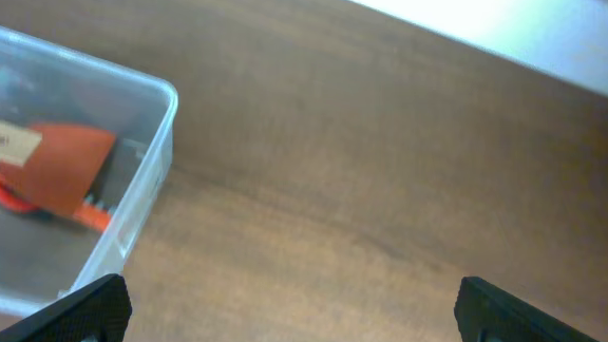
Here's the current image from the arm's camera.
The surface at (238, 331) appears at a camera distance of 294 millimetres.
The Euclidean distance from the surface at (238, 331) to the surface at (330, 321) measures 85 millimetres.
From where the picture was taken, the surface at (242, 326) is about 297 millimetres away.
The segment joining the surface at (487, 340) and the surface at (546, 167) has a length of 515 millimetres.
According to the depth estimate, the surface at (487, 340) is 84 millimetres from the camera.
